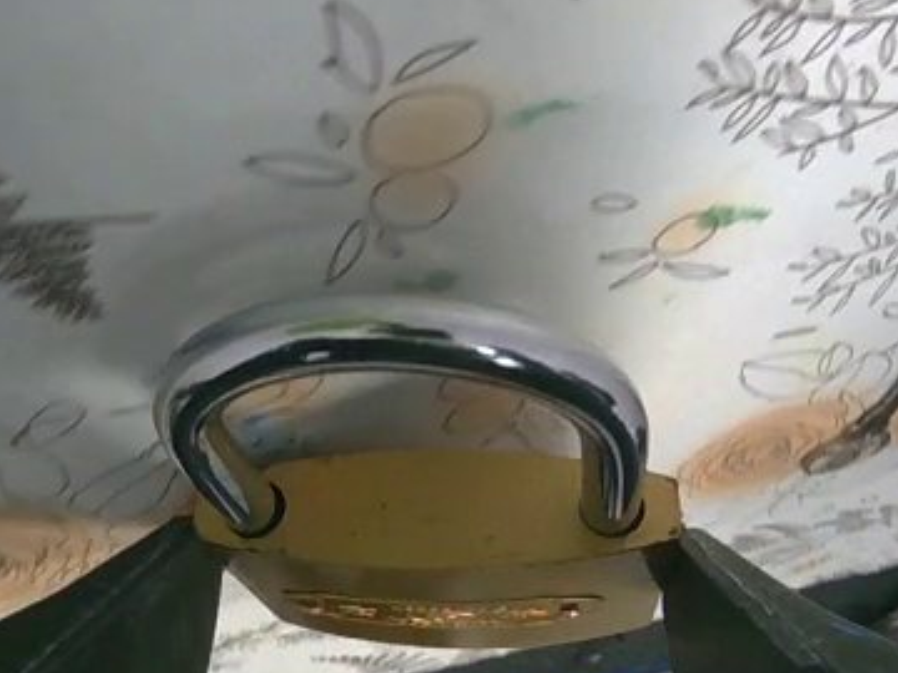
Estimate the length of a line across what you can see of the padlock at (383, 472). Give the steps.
True size ≈ 5.7 cm
Endpoints: (183, 472), (647, 472)
Size in the image = 647 − 183 = 464 px
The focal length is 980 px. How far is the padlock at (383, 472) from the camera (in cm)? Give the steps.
Depth = focal length × true size / size in the image = 980 × 5.7 / 464 = 12.0 cm
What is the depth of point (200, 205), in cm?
9.5
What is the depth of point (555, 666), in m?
0.320
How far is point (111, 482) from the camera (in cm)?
13.6
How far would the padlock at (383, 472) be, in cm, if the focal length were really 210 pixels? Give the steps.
Depth = focal length × true size / size in the image = 210 × 5.7 / 464 = 2.6 cm
